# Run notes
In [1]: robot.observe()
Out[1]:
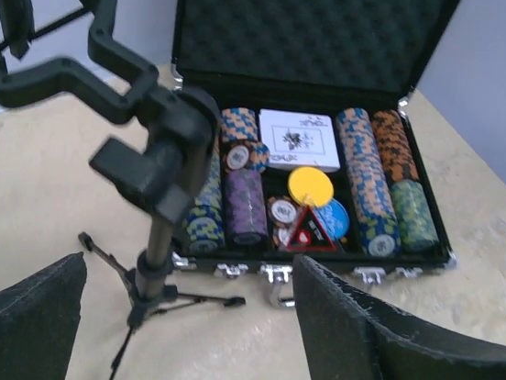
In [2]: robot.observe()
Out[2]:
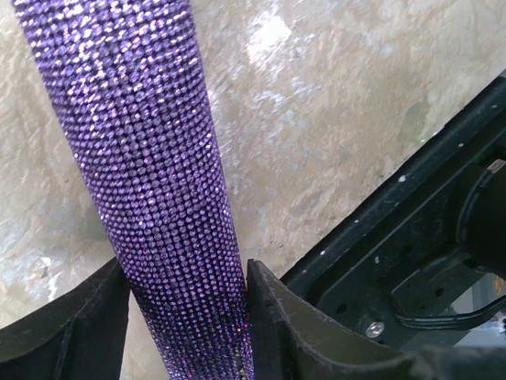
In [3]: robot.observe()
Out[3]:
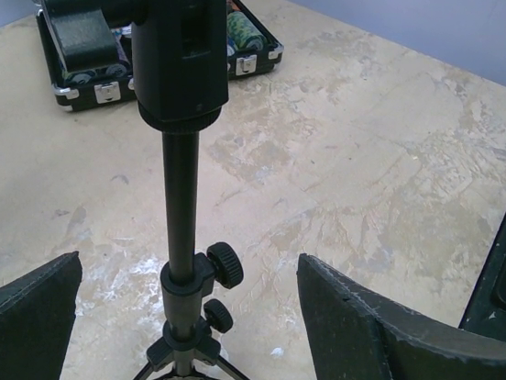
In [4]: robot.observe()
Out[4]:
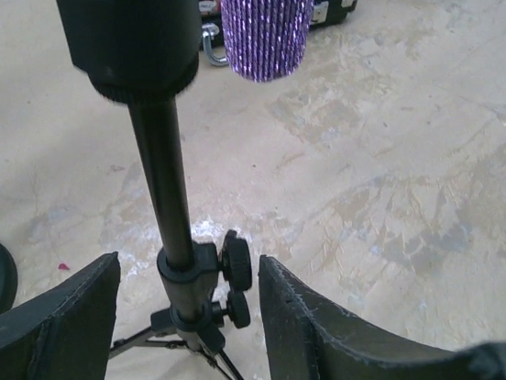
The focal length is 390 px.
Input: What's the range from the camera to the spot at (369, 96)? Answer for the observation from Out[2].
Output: From the lens, the spot at (369, 96) is about 6.4 inches away.
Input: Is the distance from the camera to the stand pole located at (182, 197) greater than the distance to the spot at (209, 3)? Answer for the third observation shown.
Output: Yes
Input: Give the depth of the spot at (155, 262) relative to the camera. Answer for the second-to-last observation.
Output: The spot at (155, 262) is at a depth of 13.7 inches.
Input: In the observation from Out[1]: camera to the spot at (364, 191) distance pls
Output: Measured from the camera, the spot at (364, 191) is 17.1 inches away.
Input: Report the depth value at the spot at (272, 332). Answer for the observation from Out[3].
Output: In camera coordinates, the spot at (272, 332) has a depth of 12.7 inches.
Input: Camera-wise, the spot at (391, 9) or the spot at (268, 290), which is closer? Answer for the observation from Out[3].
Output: Between the spot at (391, 9) and the spot at (268, 290), the one that comes first in depth is the spot at (268, 290).
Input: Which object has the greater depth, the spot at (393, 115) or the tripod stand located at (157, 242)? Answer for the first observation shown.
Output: Ranking the spot at (393, 115) and the tripod stand located at (157, 242) by depth, the farther comes out as the spot at (393, 115).
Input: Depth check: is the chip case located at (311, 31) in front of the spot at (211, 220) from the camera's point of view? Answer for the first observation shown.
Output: No
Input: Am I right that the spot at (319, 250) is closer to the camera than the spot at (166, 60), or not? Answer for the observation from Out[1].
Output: Yes
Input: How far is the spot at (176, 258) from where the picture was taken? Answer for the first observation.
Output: From the lens, the spot at (176, 258) is about 13.5 inches away.
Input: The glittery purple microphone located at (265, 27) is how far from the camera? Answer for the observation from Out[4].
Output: The range from the camera to the glittery purple microphone located at (265, 27) is 6.1 inches.
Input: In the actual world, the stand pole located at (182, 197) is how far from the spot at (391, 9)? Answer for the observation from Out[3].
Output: distance from the stand pole located at (182, 197) to the spot at (391, 9) is roughly 25.5 inches
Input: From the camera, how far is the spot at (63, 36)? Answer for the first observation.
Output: The photo places the spot at (63, 36) at a depth of 15.9 inches.
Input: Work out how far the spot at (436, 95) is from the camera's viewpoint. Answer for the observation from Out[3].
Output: The spot at (436, 95) sits 22.4 inches from the camera.
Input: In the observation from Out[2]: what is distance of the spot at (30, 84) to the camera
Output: The depth of the spot at (30, 84) is 4.5 inches.
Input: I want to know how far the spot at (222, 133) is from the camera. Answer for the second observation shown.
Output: From where the picture was taken, the spot at (222, 133) is about 5.7 inches away.
